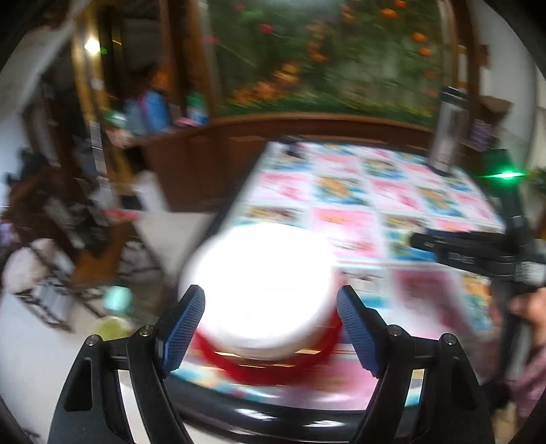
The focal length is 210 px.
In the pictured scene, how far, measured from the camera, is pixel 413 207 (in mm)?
397

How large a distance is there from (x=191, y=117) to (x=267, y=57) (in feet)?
2.21

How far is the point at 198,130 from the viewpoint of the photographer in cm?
130.3

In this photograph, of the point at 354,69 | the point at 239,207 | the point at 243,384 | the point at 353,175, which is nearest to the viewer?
the point at 243,384

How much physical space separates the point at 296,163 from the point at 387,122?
99.7cm

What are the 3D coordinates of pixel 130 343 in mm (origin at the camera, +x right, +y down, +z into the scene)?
(-56, 45, 61)

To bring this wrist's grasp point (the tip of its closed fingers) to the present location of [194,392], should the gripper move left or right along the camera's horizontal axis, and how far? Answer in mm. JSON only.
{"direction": "left", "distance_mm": 89}

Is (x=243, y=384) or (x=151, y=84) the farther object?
(x=151, y=84)

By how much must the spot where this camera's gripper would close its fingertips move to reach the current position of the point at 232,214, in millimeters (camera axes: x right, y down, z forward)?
(-79, -70, 302)

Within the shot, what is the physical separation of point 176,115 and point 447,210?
66.20 inches

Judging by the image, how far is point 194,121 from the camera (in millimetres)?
1293

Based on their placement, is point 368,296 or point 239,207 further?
point 239,207

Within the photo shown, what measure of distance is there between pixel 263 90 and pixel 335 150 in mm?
862

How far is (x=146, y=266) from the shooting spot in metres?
1.23

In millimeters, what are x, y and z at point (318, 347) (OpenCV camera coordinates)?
(49, 118, 188)

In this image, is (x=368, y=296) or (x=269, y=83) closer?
(x=368, y=296)

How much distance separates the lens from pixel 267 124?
1.27m

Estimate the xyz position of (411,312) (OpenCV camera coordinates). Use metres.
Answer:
(0.195, 0.112, 0.229)

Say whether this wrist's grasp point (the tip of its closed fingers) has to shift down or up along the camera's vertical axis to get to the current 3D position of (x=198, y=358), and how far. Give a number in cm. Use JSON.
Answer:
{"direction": "down", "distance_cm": 12.2}

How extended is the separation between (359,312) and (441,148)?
0.70 m

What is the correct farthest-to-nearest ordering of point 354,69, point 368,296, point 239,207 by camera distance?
1. point 354,69
2. point 239,207
3. point 368,296

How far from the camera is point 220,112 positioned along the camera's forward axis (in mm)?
1315

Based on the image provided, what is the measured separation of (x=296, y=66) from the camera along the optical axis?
3.341ft

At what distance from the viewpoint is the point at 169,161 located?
1.40 metres

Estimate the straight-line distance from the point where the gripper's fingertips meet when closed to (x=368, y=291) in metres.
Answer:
0.20

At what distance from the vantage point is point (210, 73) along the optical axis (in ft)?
3.63
